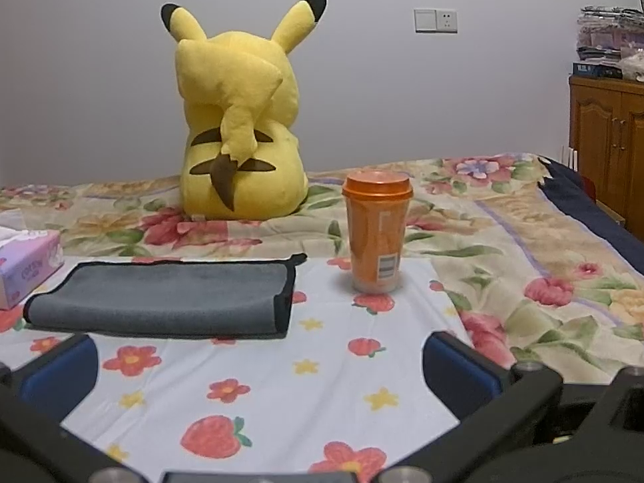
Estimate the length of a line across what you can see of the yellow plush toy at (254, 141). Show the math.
Actual span: about 35.1 cm
Opposite edges: (246, 33), (260, 219)
Span in pixels = sqrt((260 - 246)^2 + (219 - 33)^2) = 187 px
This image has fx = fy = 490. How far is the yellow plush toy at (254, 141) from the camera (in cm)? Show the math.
Depth = focal length * actual span / span in pixels = 490 * 35.1 / 187 = 92.0 cm
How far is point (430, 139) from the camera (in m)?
1.833
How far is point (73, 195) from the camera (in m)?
1.144
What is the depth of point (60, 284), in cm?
60.4
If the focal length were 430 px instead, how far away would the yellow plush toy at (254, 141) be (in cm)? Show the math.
Depth = focal length * actual span / span in pixels = 430 * 35.1 / 187 = 80.7 cm
